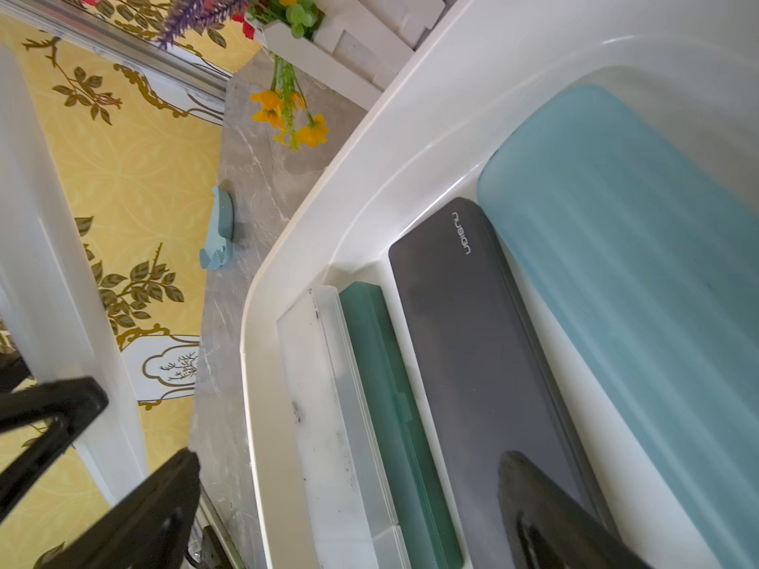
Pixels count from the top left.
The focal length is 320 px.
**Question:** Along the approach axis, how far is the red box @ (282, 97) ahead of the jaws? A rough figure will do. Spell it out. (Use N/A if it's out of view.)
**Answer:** N/A

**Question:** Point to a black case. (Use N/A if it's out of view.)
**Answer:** (484, 354)

